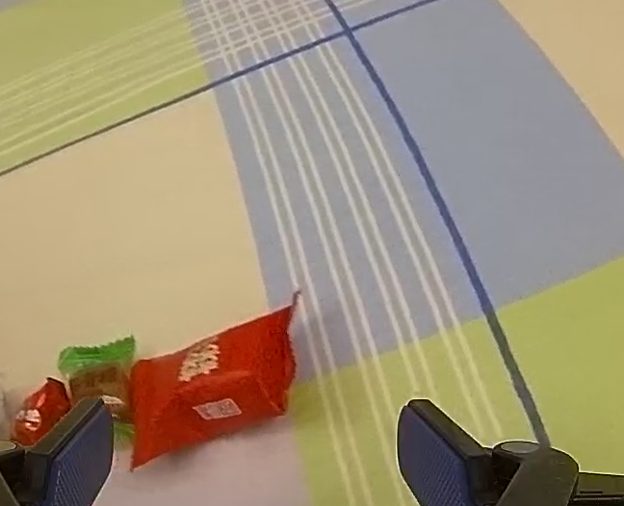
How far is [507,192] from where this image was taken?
0.885 ft

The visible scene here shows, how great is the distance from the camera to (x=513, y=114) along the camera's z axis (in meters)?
0.293

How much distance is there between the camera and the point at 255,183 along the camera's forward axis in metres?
0.305

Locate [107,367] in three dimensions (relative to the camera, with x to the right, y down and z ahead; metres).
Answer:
(-0.073, 0.042, 0.249)

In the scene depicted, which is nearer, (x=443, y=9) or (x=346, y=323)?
(x=346, y=323)

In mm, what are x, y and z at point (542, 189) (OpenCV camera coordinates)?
(88, -24, 266)

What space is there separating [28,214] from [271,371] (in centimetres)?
17.6

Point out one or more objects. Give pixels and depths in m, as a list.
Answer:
- large red packet [210,390]: 0.218 m
- checked cloth [450,152]: 0.288 m

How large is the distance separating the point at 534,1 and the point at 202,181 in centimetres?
18.7

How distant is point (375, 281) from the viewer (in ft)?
0.855

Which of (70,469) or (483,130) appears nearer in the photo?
(70,469)

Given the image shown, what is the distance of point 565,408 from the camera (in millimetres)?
214

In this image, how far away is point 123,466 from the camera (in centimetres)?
23.8

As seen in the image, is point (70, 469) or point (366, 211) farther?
point (366, 211)

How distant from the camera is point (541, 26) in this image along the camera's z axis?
12.62 inches

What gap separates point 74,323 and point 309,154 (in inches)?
4.80

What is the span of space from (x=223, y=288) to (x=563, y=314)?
0.127 m

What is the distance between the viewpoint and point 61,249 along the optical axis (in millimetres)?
310
